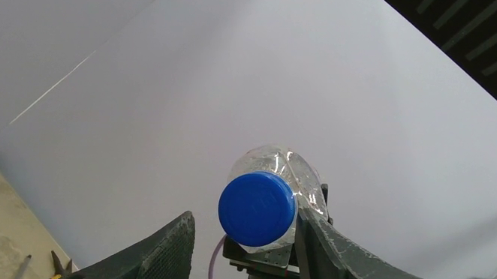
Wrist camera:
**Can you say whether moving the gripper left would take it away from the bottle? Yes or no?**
Yes

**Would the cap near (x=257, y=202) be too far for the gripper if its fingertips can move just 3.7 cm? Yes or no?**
No

